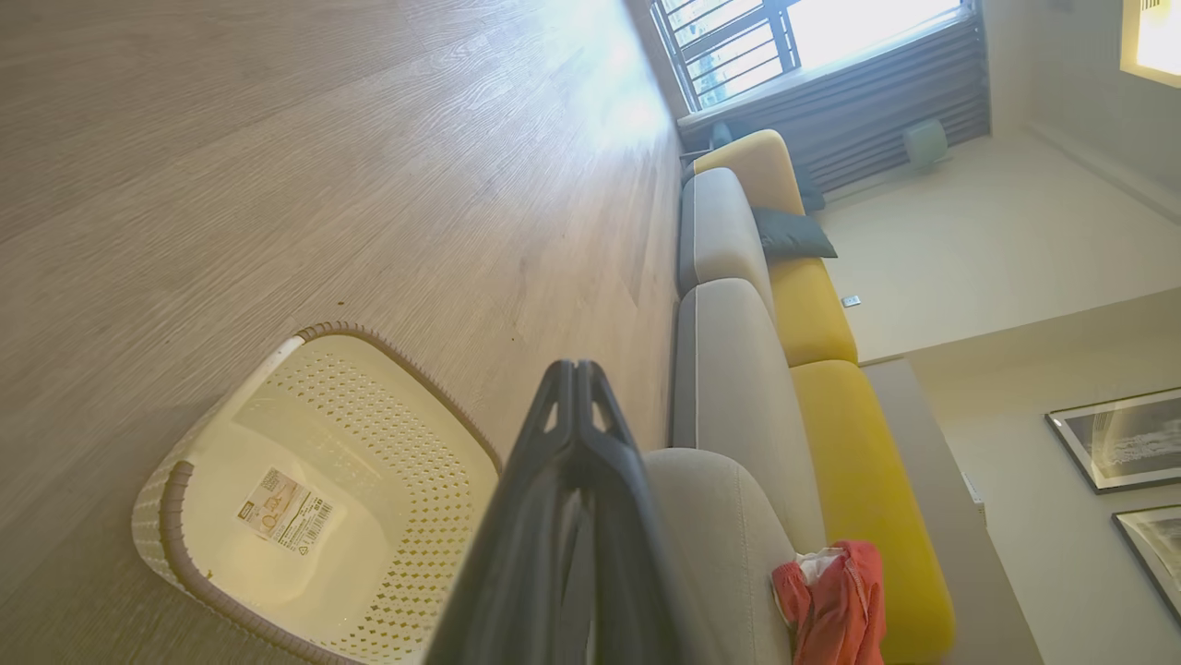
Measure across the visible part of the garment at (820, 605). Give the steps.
Actual size ≈ 13.1 cm
Edges: (779, 608), (883, 601)
Apparent size = √((883 − 779)² + (608 − 601)²) = 104 px
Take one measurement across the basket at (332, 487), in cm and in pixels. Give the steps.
Actual size ≈ 23.1 cm
Edges: (248, 629), (408, 362)
Apparent size = √((408 − 248)² + (629 − 362)²) = 311 px
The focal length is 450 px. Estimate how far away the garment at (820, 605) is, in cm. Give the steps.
Distance = focal length × actual size / apparent size = 450 × 13.1 / 104 = 56.7 cm
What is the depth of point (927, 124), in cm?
303.3
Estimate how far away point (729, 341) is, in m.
1.577
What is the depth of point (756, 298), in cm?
177.2
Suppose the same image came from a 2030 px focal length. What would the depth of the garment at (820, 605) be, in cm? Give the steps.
Distance = focal length × actual size / apparent size = 2030 × 13.1 / 104 = 255.7 cm
